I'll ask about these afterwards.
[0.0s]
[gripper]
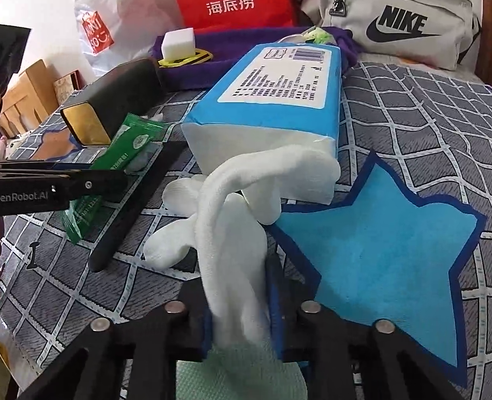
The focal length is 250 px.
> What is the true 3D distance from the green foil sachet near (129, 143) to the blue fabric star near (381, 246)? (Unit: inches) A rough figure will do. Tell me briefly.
Estimated: 8 inches.
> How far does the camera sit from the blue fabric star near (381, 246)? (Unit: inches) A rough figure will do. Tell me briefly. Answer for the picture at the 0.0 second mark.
5 inches.
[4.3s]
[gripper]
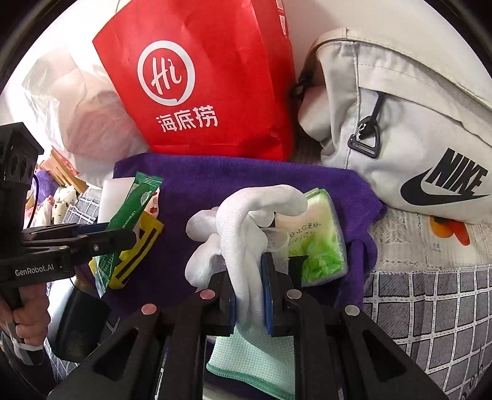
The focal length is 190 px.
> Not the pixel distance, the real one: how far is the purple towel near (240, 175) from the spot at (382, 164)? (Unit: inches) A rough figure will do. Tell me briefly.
About 6 inches apart.
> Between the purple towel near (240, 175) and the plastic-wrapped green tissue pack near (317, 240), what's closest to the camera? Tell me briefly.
The plastic-wrapped green tissue pack, it seems.
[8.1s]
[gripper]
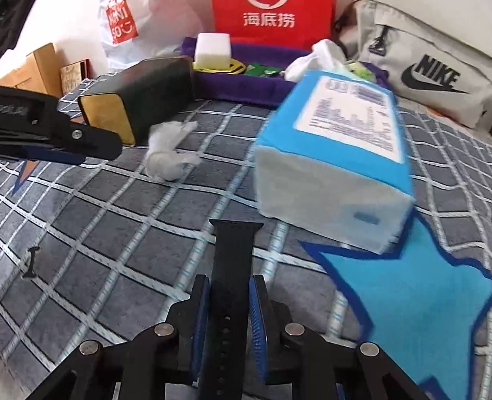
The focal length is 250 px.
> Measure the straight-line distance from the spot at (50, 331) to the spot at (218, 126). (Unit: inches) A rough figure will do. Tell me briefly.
Close to 9 inches.
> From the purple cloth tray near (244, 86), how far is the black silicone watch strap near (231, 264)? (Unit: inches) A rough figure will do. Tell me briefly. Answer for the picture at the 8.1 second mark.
Straight line: 8 inches.
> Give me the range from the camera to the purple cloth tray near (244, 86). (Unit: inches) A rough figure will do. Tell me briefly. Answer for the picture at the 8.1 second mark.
10 inches, roughly.
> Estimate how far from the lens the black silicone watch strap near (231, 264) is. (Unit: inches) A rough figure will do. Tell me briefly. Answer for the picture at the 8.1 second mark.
About 5 inches.
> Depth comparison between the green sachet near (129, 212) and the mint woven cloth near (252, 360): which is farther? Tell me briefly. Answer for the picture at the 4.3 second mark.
The green sachet is farther.
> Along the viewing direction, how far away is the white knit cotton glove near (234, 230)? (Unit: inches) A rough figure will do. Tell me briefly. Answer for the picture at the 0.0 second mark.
The white knit cotton glove near (234, 230) sits about 4 inches away.
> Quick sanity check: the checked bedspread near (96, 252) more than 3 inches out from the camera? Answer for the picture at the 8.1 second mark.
yes
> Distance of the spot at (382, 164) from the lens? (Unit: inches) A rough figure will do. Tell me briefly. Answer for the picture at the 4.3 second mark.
I'd say 6 inches.
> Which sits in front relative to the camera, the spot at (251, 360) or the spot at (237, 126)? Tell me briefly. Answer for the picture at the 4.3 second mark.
The spot at (251, 360) is the nearer one.
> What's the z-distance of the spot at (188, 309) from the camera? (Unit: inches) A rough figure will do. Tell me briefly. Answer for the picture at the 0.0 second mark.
Depth: 3 inches.
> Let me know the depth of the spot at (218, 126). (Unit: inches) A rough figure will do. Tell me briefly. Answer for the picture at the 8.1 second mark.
It's 10 inches away.
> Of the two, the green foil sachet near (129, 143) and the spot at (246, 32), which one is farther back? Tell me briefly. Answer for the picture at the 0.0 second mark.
The spot at (246, 32).
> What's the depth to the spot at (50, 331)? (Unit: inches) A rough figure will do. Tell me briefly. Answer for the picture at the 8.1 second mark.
4 inches or so.
